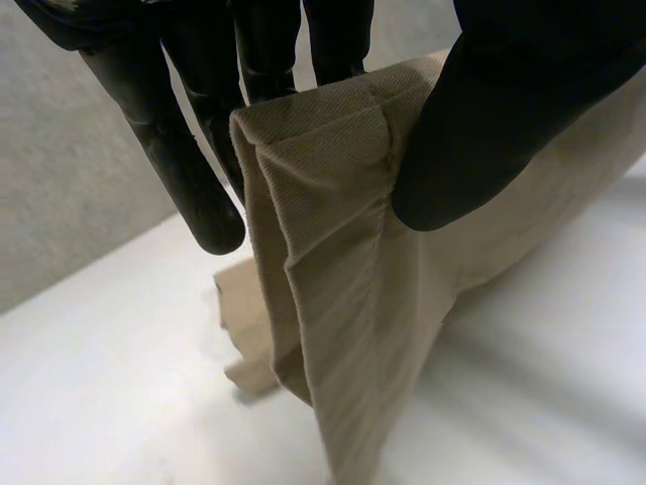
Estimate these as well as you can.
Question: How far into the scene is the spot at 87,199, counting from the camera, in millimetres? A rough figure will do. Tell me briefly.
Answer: Roughly 748 mm from the viewpoint.

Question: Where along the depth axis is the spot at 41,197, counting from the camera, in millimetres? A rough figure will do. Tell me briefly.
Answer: Somewhere near 707 mm.

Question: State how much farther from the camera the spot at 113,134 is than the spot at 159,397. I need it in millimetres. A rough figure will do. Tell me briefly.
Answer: 252 mm, approximately.

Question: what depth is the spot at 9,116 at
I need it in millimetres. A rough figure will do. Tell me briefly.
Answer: Around 652 mm.

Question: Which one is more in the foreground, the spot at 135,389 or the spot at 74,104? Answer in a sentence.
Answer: The spot at 135,389 is closer to the camera.

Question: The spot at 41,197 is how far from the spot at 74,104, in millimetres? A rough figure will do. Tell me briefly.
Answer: 176 mm

